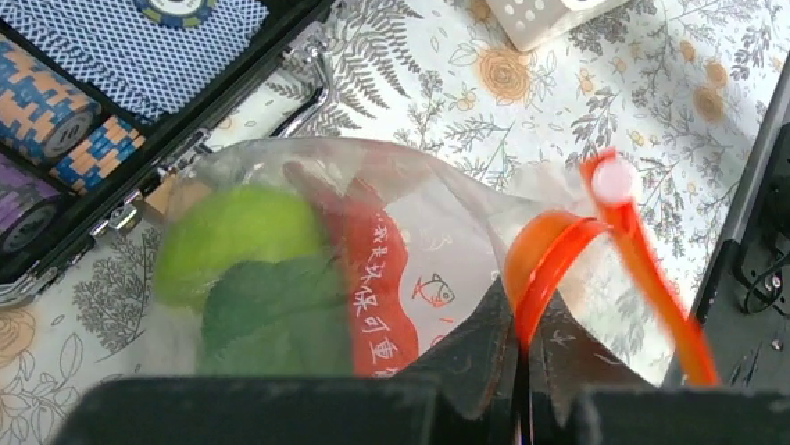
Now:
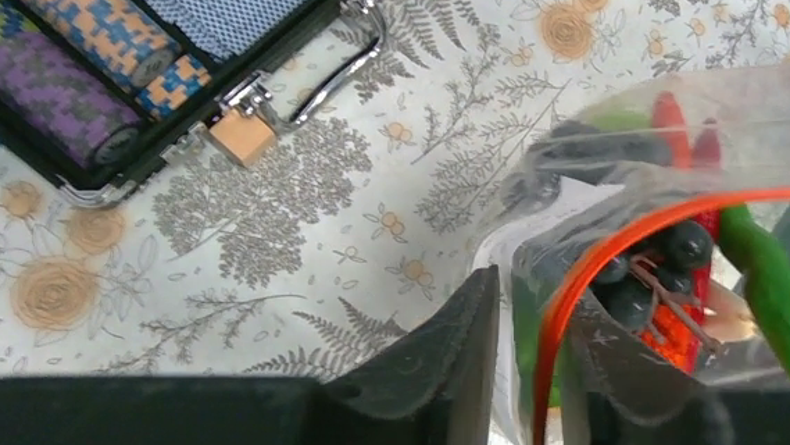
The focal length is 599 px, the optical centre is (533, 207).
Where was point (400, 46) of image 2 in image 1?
[343, 97]
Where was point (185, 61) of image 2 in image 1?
[113, 123]
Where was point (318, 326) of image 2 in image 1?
hidden
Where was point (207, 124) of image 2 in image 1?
[143, 193]
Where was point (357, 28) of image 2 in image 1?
[296, 81]
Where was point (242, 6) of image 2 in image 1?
[171, 60]
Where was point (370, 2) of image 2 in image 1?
[313, 52]
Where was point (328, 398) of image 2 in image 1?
on the gripper
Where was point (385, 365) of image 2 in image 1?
on the gripper
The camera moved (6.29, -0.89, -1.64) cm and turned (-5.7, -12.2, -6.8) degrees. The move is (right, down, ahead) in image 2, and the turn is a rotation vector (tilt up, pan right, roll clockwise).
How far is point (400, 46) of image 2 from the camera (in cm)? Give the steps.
Match in image 1: (343, 97)
Lens distortion: small
Without the rotation = (343, 97) rotated by (5.7, 12.2, 6.8) degrees = (491, 26)
Shift in x = 491 - 400 = 91 px
Pixels from centre = 491 - 533 = -42 px
Depth = (focal length × move right - pixels from centre × move ahead) / shift = (599 × 6.29 - (-42) × (-1.64)) / 91 = (3767.71 - 68.88) / 91 = 3698.83 / 91 = 40.6 cm
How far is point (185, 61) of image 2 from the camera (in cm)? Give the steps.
Match in image 1: (113, 123)
Lens distortion: small
Without the rotation = (113, 123) rotated by (5.7, 12.2, 6.8) degrees = (289, 36)
Shift in x = 289 - 185 = 104 px
Pixels from centre = 289 - 533 = -244 px
Depth = (focal length × move right - pixels from centre × move ahead) / shift = (599 × 6.29 - (-244) × (-1.64)) / 104 = (3767.71 - 400.16) / 104 = 3367.55 / 104 = 32.4 cm
